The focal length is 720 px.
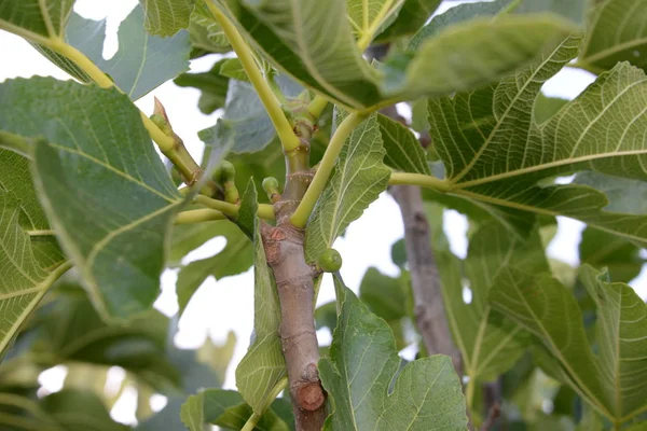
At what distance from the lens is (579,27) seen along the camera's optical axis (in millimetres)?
295

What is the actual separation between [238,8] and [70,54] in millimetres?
195

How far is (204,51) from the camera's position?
0.93 meters

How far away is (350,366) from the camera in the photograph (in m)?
0.54

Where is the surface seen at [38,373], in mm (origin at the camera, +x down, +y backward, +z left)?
(337, -1531, 608)

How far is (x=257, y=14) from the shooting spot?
370mm

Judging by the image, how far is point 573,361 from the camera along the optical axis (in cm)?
83

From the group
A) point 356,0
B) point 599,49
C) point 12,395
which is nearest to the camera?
point 356,0

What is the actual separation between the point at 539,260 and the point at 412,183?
0.38m

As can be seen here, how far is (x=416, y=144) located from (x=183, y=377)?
934 mm

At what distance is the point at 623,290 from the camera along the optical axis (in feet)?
2.14

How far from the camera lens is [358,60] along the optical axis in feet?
1.34

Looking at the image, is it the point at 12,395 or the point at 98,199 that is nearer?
the point at 98,199

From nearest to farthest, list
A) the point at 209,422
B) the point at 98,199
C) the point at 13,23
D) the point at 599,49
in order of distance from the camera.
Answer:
the point at 98,199, the point at 13,23, the point at 209,422, the point at 599,49

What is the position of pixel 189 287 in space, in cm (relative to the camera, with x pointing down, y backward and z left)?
(10, -98, 18)

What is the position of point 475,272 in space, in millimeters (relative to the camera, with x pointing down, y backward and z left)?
(79, -1008, -213)

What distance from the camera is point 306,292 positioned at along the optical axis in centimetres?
54

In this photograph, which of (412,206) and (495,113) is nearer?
(495,113)

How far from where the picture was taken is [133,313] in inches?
13.2

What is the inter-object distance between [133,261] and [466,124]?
0.40 m

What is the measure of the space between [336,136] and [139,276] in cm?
19

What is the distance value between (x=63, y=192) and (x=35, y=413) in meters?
1.24

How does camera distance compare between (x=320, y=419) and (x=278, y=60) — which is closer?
(x=278, y=60)
